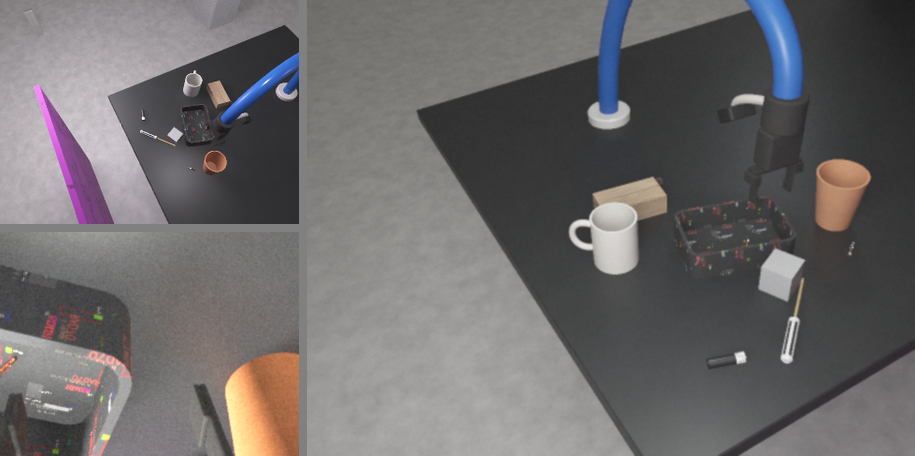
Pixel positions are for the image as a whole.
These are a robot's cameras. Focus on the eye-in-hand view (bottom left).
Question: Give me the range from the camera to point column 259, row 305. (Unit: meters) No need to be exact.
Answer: 0.18 m

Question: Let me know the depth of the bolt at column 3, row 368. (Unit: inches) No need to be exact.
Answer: 7 in

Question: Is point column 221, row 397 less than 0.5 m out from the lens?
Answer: yes

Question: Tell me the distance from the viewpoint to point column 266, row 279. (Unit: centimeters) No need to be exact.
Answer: 17 cm

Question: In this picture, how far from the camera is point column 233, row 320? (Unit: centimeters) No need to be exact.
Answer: 18 cm

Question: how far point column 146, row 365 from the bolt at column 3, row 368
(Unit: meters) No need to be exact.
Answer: 0.08 m

